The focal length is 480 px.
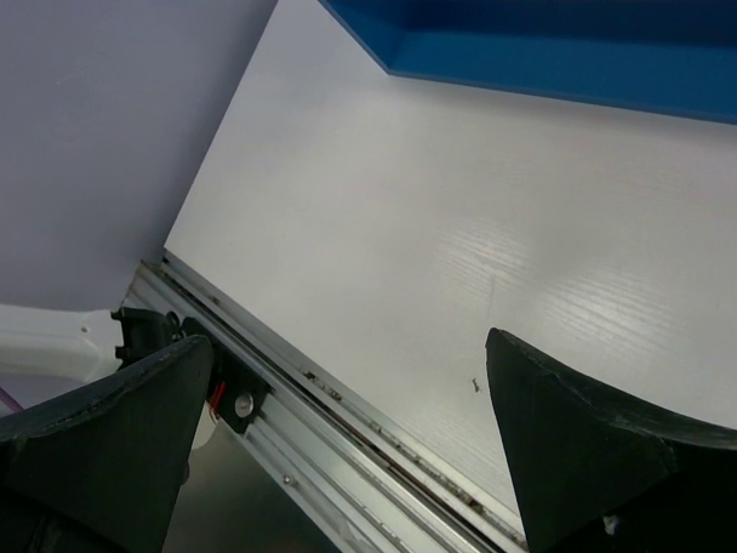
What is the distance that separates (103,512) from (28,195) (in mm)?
710

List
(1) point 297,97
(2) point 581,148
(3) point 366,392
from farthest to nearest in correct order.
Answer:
(1) point 297,97 > (3) point 366,392 > (2) point 581,148

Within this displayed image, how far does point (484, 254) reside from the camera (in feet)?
1.43

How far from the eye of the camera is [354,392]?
478 mm

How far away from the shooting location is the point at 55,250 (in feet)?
2.26

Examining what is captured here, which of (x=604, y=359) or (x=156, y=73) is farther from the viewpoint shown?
(x=156, y=73)

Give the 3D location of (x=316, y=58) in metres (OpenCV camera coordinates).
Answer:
(-0.070, -0.295, 0.650)

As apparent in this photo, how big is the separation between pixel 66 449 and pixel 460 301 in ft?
1.26

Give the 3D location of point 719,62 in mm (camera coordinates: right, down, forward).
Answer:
(264, -161, 361)

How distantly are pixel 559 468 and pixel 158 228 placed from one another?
31.45 inches

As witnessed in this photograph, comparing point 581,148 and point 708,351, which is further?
point 581,148

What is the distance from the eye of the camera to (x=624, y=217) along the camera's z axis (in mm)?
376

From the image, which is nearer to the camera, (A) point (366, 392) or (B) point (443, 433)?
(B) point (443, 433)

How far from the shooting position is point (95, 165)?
0.69 metres

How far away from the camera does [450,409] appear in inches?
16.42

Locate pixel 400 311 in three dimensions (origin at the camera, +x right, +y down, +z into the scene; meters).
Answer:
(0.031, 0.034, 0.471)

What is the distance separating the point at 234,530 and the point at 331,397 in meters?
0.19

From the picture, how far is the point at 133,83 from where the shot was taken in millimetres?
681

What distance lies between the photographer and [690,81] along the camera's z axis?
36.9 centimetres

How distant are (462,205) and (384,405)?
20.5cm

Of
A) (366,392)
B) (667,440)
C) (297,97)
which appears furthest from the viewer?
(297,97)

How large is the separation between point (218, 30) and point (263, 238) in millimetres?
364

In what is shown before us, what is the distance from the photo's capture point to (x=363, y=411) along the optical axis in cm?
46.8
